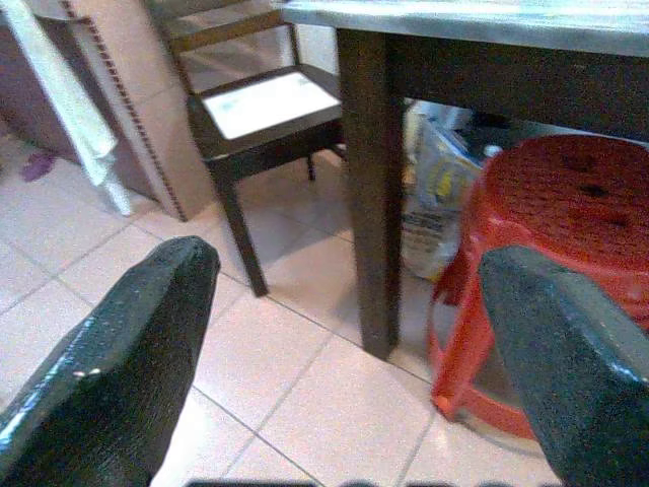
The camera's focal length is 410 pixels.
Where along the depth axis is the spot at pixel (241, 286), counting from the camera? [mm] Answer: 1073 millimetres
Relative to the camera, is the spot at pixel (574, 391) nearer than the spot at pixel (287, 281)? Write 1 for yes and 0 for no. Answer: 1
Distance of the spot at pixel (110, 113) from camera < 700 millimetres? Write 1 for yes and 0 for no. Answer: 0
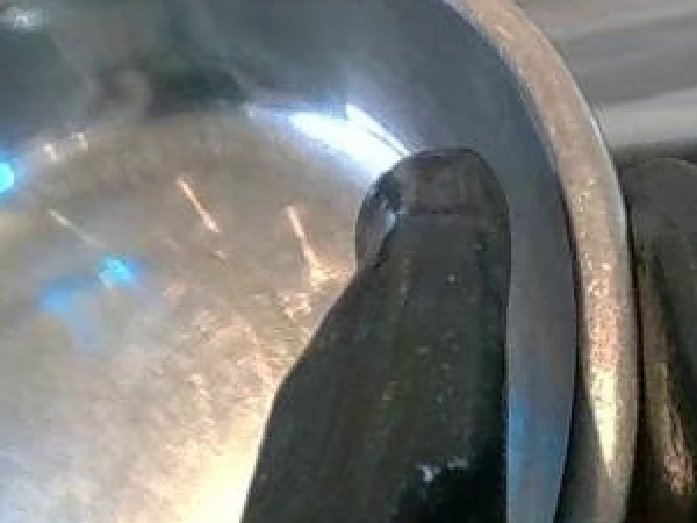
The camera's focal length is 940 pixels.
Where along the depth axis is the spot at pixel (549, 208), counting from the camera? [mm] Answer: 95 millimetres
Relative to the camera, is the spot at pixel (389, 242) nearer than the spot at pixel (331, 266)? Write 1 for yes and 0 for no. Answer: 1
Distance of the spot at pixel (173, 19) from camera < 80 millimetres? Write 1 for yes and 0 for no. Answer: 0
